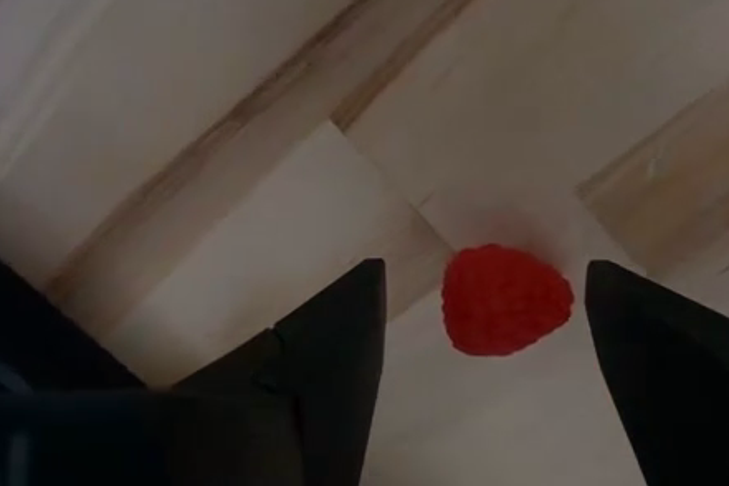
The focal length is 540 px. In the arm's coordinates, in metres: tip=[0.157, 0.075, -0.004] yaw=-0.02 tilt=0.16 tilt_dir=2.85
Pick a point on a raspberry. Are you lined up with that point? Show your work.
Raspberry: pixel (508, 300)
Going straight down, the gripper lands at: (487, 290)
Error right in the image ≈ 0.004 m
Error up in the image ≈ 0.000 m
Image right, in the arm's axes = (cos(yaw), sin(yaw)) = (cos(-0.02), sin(-0.02)) = (1.000, -0.020)
Image up, in the arm's axes = (-sin(yaw), cos(yaw)) = (0.020, 1.000)
Move = error right × image right + error up × image up = 0.004 × (1.000, -0.020) + 0.000 × (0.020, 1.000) = (0.004, 0.000) m
New position = tip + move = (0.157, 0.075) + (0.004, 0.000) = (0.161, 0.075) m
Length of the move = √(0.004² + 0.000²) = 0.004 m
Lined up (within 0.02 m)? 0.004 < 0.02, so yes
